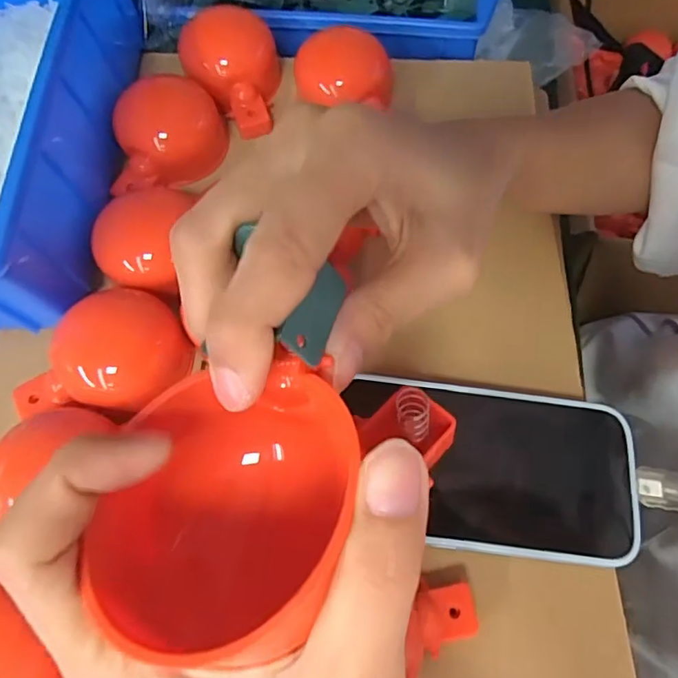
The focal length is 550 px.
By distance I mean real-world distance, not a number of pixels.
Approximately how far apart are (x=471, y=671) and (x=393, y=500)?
17.4cm

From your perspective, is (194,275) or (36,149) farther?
(36,149)

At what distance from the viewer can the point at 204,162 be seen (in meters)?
0.340

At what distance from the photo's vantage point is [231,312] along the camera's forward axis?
0.119 metres

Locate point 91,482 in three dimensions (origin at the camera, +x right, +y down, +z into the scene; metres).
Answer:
(-0.050, 0.029, 0.119)

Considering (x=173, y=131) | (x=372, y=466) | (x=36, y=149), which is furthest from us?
(x=173, y=131)

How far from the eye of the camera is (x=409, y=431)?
0.546 feet

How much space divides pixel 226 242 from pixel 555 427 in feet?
0.647

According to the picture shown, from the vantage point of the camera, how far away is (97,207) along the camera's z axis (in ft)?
1.015

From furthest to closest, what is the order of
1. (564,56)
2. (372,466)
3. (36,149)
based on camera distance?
(564,56), (36,149), (372,466)

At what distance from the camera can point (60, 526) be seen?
0.379 feet

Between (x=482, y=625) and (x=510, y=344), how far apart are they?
0.440 ft

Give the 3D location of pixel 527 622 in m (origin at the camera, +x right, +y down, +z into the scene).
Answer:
(0.084, 0.125, 0.242)

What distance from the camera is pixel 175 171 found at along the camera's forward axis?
1.092 ft

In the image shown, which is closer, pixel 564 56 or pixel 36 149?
pixel 36 149

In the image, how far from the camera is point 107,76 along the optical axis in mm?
326

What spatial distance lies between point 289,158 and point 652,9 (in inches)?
28.34

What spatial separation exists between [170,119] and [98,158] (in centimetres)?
4.6

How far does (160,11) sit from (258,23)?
0.245ft

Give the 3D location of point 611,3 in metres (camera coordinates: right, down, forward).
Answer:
(0.335, -0.412, 0.622)

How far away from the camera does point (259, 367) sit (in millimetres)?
121

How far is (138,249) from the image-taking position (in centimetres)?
29.9

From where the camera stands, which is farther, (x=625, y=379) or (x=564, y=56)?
(x=564, y=56)
